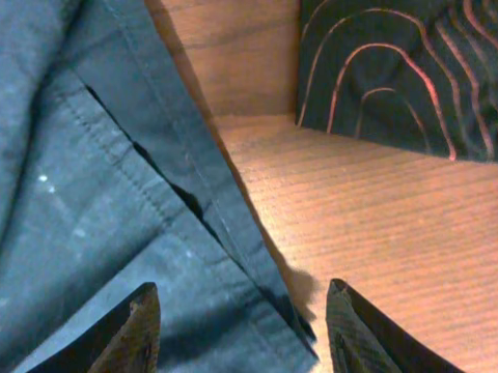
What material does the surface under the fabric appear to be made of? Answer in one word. Wood
How do I reposition the tool tip sideways and up or down so it's aimed at the cloth near (x=37, y=187) (centimetres)? Answer in a sentence. Pointing the fingers straight at the cloth near (x=37, y=187) calls for a shift of 9.6 cm left and 0.5 cm up.
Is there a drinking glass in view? No, there is no drinking glass in view.
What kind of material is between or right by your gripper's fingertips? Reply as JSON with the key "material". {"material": "fabric"}
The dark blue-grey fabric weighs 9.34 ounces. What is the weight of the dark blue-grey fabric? 9.34 ounces
